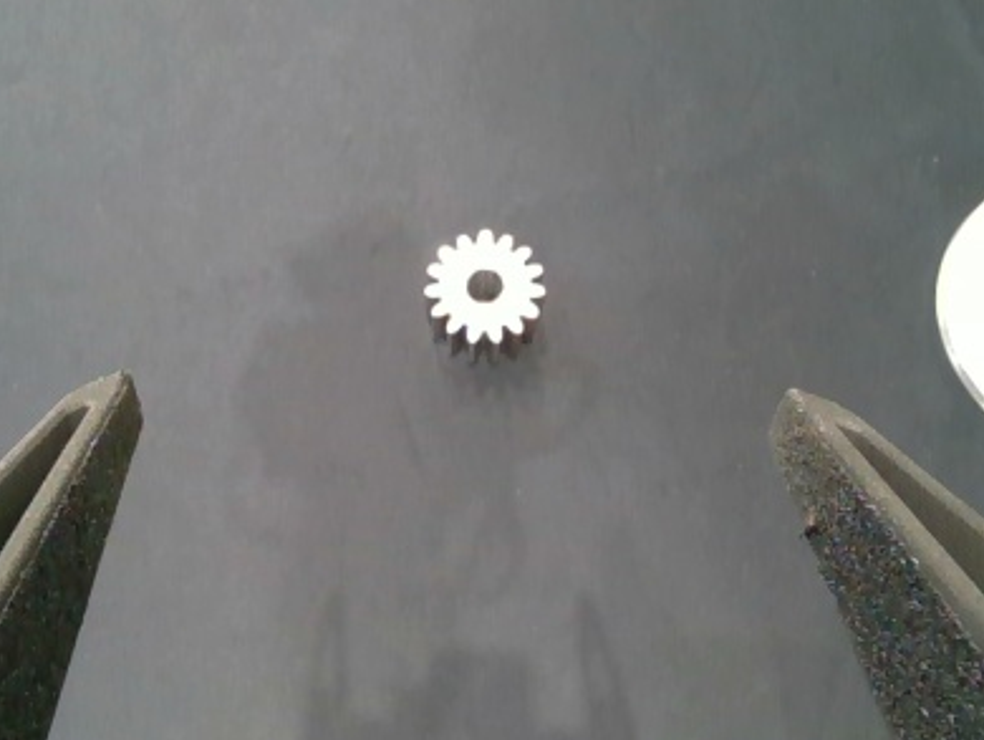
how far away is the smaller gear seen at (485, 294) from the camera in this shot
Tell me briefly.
Around 37 centimeters.
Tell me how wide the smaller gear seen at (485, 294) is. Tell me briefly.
Around 5 centimeters across.
